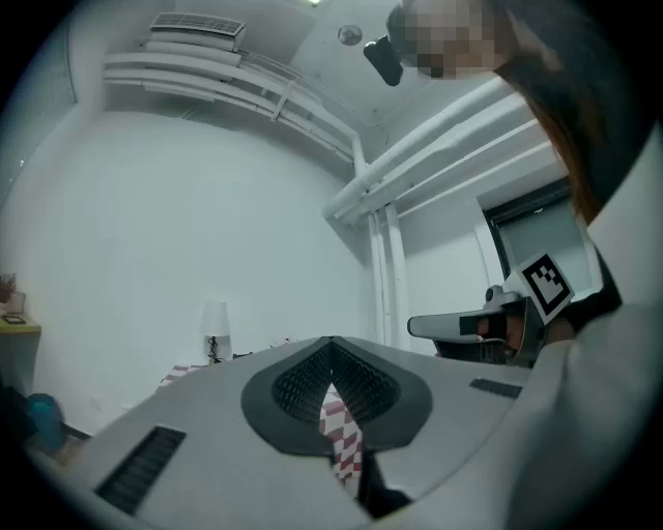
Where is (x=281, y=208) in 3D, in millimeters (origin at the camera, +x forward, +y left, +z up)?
(1207, 405, 455)

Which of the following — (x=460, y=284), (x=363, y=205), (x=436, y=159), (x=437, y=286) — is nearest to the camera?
(x=436, y=159)

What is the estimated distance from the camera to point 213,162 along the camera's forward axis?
0.931 meters

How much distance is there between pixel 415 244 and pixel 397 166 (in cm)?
66.8

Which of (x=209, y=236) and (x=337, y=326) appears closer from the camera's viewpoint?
(x=209, y=236)

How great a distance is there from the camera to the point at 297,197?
4.380ft

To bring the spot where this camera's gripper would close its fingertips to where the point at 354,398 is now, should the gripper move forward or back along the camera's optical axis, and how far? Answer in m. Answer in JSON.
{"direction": "back", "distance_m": 0.033}

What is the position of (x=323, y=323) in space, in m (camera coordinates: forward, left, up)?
(1.164, 0.055, -0.461)

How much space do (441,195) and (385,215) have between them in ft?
1.749

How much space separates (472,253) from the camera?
907 mm

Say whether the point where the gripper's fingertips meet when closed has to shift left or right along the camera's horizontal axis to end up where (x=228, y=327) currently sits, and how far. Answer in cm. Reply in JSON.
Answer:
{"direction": "left", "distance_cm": 54.7}

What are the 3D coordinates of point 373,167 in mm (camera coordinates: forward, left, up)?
(970, -297, 678)

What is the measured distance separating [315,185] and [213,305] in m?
1.389

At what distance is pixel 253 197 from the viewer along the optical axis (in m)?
1.083

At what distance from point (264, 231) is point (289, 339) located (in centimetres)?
76.2

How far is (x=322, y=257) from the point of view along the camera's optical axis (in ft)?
4.351

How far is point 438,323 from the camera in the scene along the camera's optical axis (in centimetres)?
12.7

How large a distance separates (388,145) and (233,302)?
1.976 metres

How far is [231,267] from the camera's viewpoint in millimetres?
887

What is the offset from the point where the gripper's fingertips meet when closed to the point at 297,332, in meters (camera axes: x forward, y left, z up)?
(0.918, 0.239, -0.428)

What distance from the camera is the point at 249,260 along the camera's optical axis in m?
0.964

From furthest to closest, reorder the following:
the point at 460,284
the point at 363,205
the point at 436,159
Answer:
the point at 363,205
the point at 460,284
the point at 436,159

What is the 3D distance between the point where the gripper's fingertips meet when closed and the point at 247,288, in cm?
97.2

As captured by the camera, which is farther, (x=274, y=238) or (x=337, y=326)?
(x=337, y=326)

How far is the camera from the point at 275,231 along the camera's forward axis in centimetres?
112.7

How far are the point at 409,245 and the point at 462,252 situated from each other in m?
0.442

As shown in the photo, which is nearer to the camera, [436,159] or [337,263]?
[436,159]
